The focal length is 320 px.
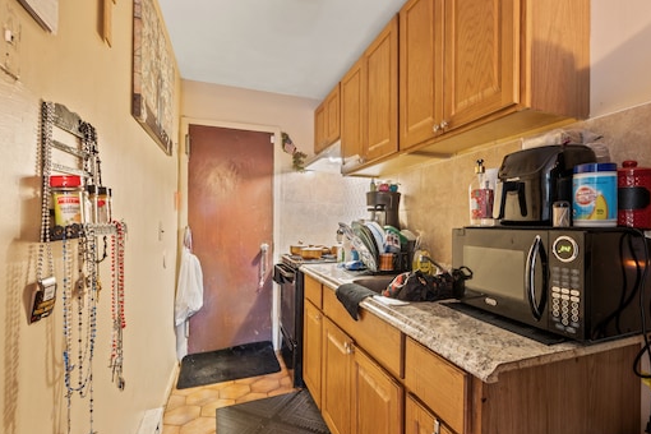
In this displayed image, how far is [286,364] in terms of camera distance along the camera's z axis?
2598 mm

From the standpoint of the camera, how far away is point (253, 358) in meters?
2.80

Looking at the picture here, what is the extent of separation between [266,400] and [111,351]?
1.30m

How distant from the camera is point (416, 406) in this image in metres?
0.90

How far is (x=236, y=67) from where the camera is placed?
2.67 m

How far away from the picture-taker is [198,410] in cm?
208

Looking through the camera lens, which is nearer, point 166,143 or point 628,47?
point 628,47

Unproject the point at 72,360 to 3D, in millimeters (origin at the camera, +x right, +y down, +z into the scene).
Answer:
(-645, 374, 888)

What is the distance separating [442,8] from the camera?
4.40 feet

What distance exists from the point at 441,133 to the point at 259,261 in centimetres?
217

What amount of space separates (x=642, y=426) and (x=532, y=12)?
4.34 ft

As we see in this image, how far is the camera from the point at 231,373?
8.37 ft

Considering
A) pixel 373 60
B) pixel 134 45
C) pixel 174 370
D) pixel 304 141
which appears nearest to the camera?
pixel 134 45

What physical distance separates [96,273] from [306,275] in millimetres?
1276

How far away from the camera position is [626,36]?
970 millimetres

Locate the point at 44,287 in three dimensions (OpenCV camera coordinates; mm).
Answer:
(-564, 147, 713)

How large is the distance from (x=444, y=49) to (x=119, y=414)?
6.21 ft

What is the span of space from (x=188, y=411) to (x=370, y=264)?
1.48m

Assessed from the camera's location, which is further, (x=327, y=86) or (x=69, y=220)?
(x=327, y=86)

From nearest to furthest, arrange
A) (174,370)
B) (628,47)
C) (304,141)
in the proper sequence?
(628,47), (174,370), (304,141)

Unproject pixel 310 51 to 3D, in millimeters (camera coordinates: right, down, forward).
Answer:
(-86, -1150, 2341)

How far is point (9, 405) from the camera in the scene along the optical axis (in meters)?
0.64

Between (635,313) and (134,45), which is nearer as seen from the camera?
(635,313)
